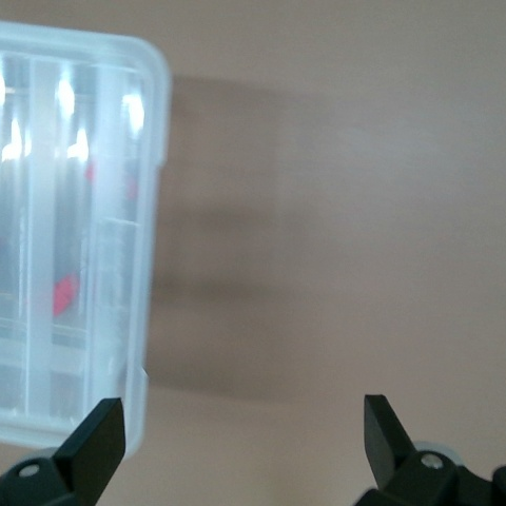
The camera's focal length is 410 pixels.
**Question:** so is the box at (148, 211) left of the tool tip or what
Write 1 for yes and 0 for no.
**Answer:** 1

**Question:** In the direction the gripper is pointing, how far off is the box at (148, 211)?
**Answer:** 0.20 m

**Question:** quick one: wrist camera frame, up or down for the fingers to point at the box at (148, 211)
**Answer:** Up

